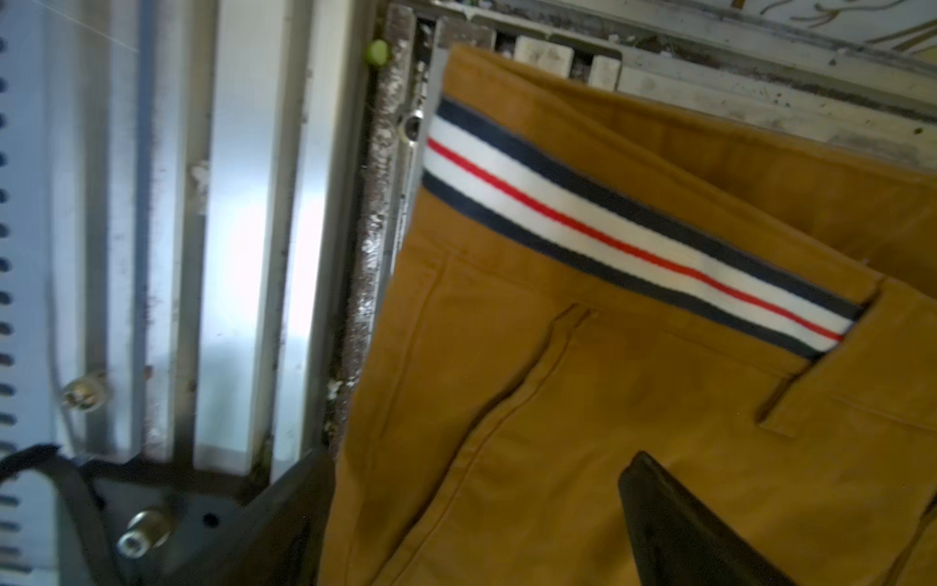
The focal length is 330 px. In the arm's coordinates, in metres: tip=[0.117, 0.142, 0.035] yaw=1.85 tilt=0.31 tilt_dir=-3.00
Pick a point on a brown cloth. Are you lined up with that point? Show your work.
Brown cloth: at (541, 365)
Spot straight below the gripper: (469, 452)
Gap right in the image: about 0.021 m
Gap up in the image: about 0.028 m
Image right, in the arm's axes = (cos(yaw), sin(yaw)) = (cos(1.85), sin(1.85)) = (-0.276, 0.961)
Image up, in the arm's axes = (-sin(yaw), cos(yaw)) = (-0.961, -0.276)
Move = gap right * image right + gap up * image up = 0.021 * (-0.276, 0.961) + 0.028 * (-0.961, -0.276) = (-0.033, 0.012) m
New position = tip + move = (0.117, 0.142) + (-0.033, 0.012) = (0.084, 0.154) m
Distance to move = sqrt((-0.033)^2 + 0.012^2) = 0.035 m
Lined up (within 0.02 m)? 0.035 >= 0.02, so no
